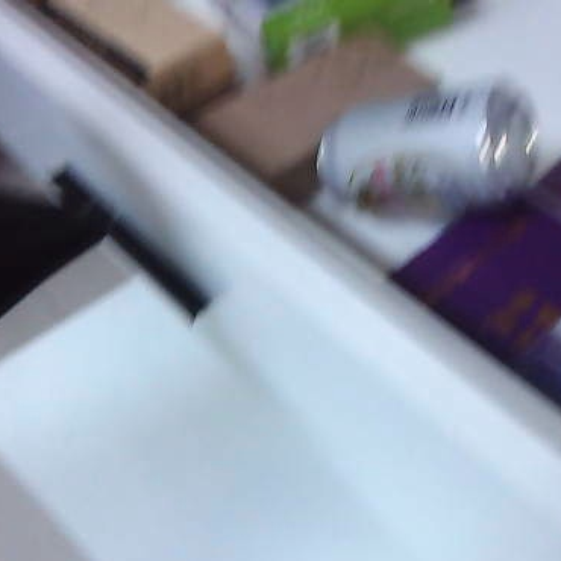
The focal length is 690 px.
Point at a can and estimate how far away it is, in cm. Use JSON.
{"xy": [449, 150], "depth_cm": 35.3}
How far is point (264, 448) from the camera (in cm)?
54.5
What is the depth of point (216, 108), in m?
0.446
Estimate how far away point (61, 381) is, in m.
0.594
